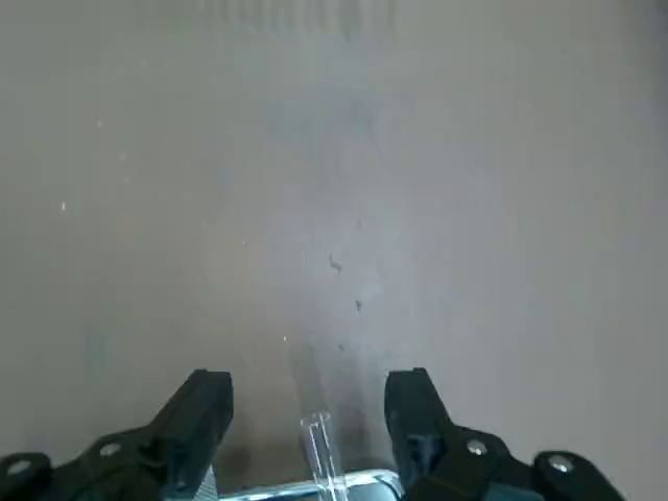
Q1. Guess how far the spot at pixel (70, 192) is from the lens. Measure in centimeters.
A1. In this image, the depth of the spot at pixel (70, 192) is roughly 30.8 centimeters.

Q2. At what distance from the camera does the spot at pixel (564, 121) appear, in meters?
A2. The z-distance from the camera to the spot at pixel (564, 121) is 0.333 meters.

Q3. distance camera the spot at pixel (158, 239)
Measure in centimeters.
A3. Measured from the camera, the spot at pixel (158, 239) is 30.1 centimeters away.

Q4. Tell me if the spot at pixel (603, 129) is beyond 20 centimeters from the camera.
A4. Yes.

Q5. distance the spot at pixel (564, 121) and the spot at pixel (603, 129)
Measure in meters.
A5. The direct distance between the spot at pixel (564, 121) and the spot at pixel (603, 129) works out to 0.034 meters.

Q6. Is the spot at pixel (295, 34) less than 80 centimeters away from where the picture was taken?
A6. Yes.

